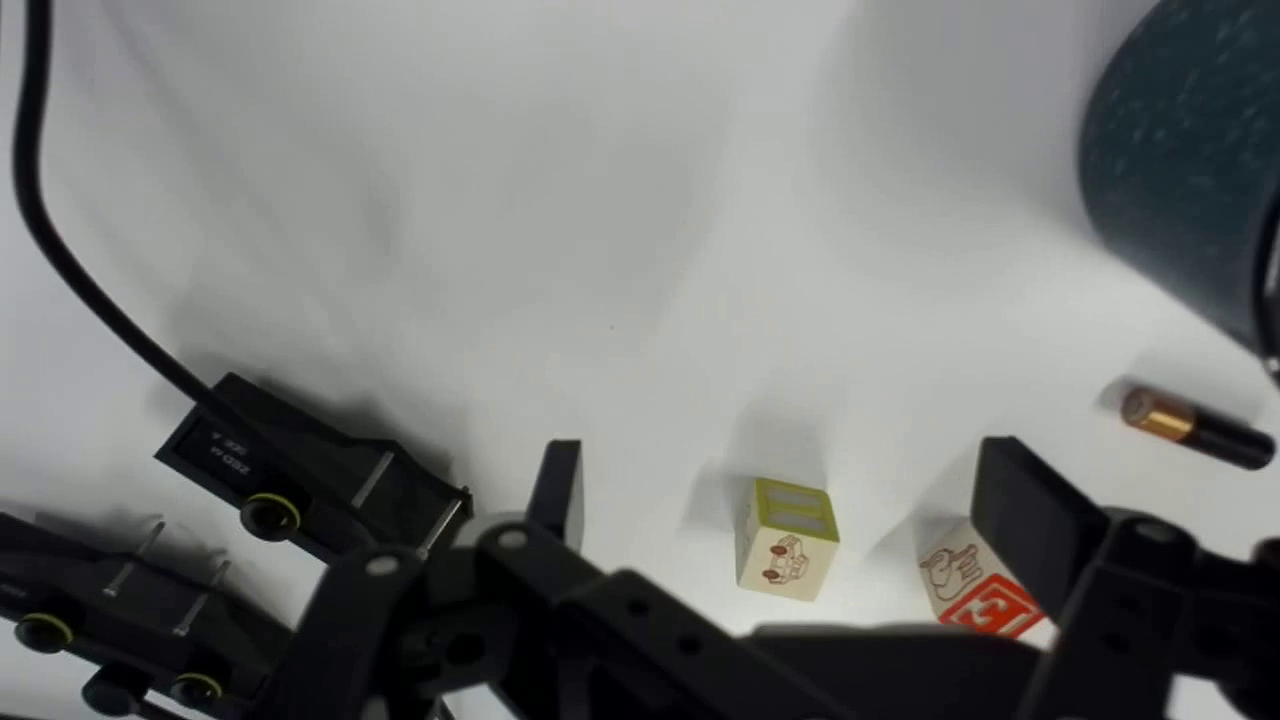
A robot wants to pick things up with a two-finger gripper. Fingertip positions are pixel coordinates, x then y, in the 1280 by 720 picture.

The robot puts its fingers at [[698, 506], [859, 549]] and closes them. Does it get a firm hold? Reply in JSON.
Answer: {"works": true}

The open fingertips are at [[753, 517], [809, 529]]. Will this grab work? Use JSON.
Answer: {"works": false, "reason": "too_narrow"}

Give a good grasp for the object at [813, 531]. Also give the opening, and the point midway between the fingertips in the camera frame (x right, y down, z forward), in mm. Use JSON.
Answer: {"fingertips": [[716, 510], [846, 536]], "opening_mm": 52, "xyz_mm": [53, 62, 285]}

